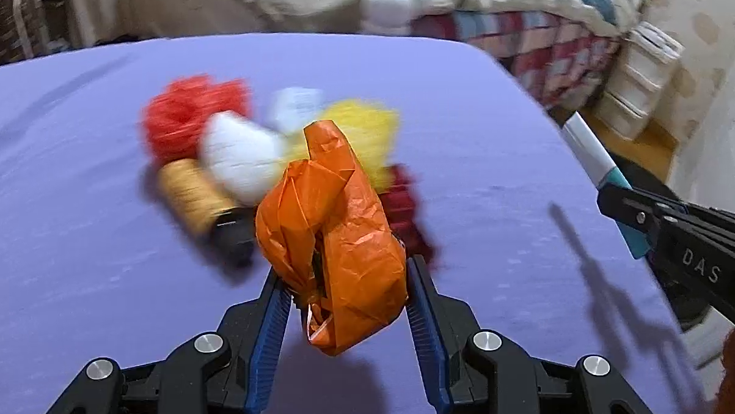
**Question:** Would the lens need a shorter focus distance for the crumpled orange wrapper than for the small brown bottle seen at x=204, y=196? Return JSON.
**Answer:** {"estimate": "yes"}

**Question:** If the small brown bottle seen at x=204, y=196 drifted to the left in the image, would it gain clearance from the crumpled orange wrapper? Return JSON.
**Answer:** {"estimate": "yes"}

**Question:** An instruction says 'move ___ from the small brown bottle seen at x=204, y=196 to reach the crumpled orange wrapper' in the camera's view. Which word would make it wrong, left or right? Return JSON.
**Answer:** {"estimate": "left"}

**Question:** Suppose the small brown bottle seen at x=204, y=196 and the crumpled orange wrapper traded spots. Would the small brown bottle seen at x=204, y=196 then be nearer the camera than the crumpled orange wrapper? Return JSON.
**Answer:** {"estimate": "yes"}

